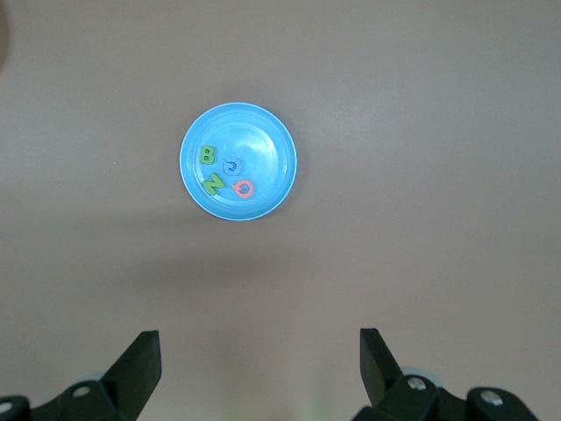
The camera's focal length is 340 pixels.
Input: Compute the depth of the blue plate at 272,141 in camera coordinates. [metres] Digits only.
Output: 0.587
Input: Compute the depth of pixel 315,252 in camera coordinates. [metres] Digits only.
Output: 0.615
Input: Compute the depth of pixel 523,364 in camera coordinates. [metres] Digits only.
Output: 0.635
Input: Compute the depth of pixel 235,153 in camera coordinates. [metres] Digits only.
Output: 0.592
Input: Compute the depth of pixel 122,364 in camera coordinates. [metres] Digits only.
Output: 0.119
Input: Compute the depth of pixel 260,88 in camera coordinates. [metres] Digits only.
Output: 0.578
